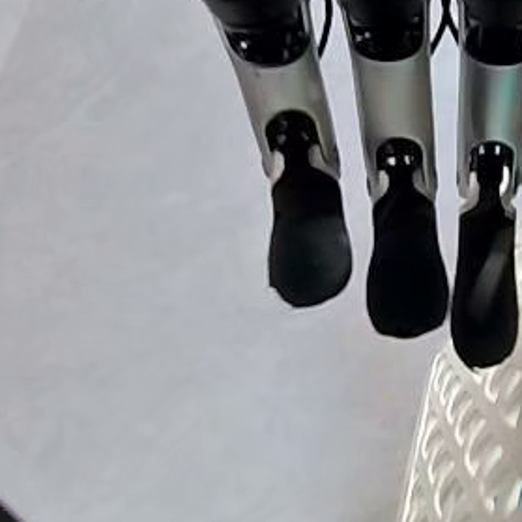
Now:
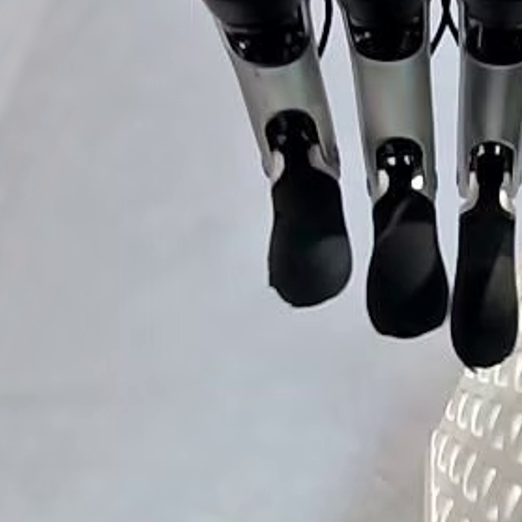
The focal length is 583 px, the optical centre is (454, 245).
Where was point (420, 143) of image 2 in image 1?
on the gripper
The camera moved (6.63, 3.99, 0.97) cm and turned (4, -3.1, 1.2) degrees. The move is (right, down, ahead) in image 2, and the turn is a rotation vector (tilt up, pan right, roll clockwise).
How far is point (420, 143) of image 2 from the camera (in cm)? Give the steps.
Same point in image 1: it moves with the camera, so can't triangulate
Estimated depth ~ 11.6 cm
